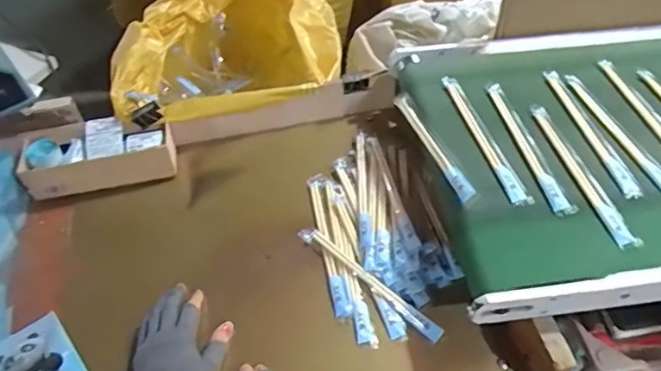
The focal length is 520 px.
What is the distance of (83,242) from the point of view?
28.60 inches

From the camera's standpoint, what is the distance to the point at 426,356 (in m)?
0.606

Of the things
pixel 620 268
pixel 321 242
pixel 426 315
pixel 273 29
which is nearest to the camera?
pixel 620 268

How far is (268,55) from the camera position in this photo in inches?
42.13

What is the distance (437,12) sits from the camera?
1107 millimetres

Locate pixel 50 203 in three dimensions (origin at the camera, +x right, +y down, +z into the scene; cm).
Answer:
(-40.3, 2.5, 74.6)

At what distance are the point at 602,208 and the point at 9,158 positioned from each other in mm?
802

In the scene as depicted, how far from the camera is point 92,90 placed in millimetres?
1734

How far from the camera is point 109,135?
0.755 m

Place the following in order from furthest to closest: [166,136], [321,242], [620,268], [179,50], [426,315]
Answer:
[179,50], [166,136], [321,242], [426,315], [620,268]

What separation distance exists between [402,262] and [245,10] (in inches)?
23.96

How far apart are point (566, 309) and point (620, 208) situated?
13.1cm

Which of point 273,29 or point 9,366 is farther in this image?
point 273,29

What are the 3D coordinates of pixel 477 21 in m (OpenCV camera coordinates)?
(0.316, -0.354, 1.108)

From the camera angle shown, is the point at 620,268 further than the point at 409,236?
No

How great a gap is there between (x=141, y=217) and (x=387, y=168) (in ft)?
1.195

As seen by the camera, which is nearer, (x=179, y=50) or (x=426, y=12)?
(x=179, y=50)

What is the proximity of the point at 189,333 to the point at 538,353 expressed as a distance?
0.385 meters

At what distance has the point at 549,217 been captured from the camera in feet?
1.924

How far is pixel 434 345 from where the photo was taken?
24.10 inches

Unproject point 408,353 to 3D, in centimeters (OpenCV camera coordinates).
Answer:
(9.1, 19.5, 61.0)

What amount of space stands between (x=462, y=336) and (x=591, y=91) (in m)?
0.379

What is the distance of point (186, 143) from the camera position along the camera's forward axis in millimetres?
807
